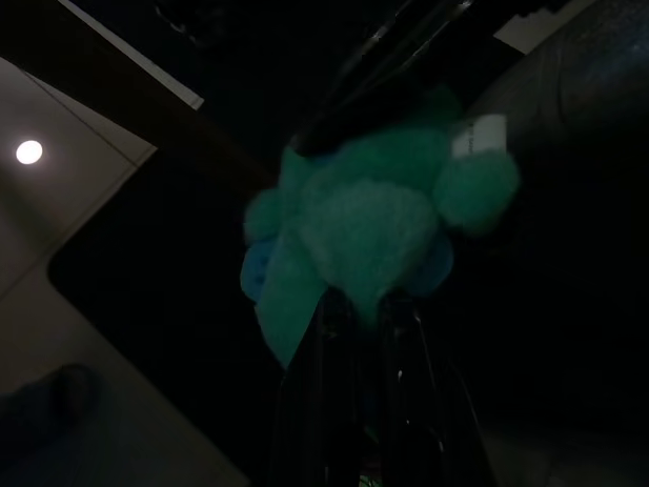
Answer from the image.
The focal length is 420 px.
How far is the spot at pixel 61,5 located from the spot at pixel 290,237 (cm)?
25.4 centimeters

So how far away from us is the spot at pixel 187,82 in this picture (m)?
0.963 meters

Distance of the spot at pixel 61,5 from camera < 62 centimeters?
Yes

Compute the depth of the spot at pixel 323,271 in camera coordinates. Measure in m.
0.105 meters

